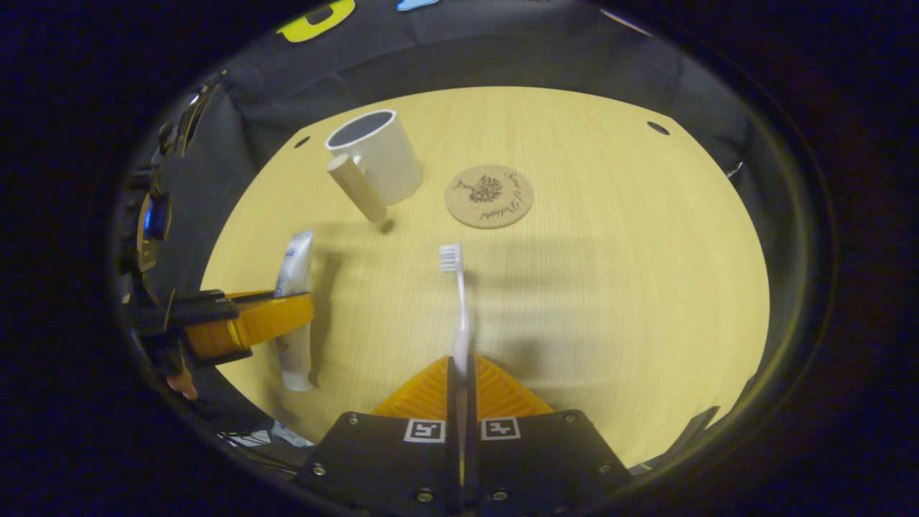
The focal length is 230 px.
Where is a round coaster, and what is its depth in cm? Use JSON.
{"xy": [490, 191], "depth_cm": 19.7}
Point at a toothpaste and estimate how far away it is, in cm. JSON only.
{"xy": [291, 342], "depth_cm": 12.2}
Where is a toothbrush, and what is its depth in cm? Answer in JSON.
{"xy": [451, 250], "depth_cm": 14.1}
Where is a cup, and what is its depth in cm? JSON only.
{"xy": [371, 138], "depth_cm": 14.1}
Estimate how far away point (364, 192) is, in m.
0.149
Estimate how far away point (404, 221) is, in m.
0.204
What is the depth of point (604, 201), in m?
0.182
